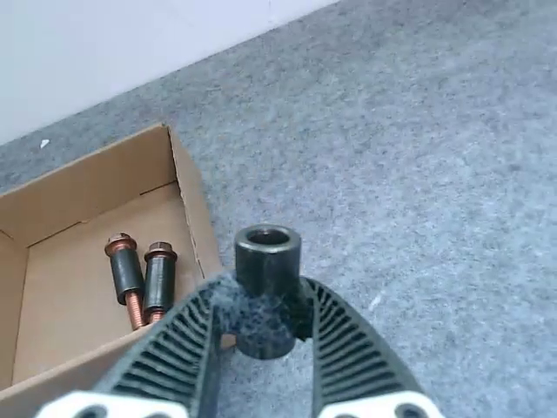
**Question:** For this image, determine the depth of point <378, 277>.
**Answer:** 0.225 meters

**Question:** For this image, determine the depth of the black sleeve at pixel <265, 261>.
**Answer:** 0.101 meters

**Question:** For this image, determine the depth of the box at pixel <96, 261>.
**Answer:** 0.288 meters

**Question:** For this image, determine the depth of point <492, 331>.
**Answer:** 0.193 meters

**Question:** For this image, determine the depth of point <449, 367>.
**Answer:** 0.189 meters

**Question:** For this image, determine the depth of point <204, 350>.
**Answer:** 0.091 meters

